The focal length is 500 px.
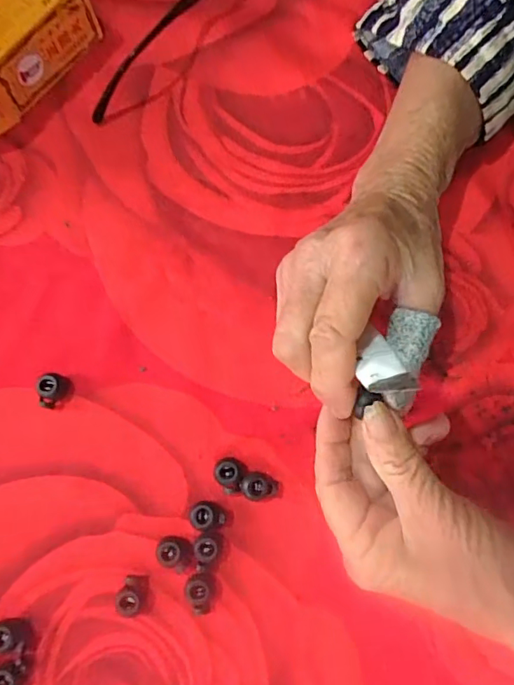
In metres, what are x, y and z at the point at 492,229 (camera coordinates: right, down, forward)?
(0.141, -0.066, 0.291)

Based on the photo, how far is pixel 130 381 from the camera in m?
0.282

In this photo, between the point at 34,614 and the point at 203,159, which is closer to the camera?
the point at 34,614

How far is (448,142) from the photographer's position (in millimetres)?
256

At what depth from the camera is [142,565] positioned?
0.856 feet

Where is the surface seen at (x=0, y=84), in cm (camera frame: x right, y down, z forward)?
(-14.5, -14.6, 30.0)

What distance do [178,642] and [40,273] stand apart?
0.721ft

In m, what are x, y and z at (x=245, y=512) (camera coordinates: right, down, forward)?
(-0.006, 0.094, 0.268)

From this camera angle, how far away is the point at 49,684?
0.247m

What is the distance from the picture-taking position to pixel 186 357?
0.930 feet

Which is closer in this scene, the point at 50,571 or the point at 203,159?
the point at 50,571

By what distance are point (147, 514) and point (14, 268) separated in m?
0.164

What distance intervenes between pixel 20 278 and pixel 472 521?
27.4cm

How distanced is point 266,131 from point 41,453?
23.3cm

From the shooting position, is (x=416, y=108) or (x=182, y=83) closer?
(x=416, y=108)

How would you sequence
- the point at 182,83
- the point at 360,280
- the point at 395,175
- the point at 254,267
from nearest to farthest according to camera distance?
the point at 360,280 < the point at 395,175 < the point at 254,267 < the point at 182,83

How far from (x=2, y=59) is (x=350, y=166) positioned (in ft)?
0.672

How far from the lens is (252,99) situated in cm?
32.2

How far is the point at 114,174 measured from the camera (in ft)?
1.026

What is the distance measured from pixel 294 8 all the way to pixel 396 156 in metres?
0.148

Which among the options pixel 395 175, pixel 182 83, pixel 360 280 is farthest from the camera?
pixel 182 83

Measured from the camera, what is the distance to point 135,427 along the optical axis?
0.906 feet

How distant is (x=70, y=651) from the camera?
251mm
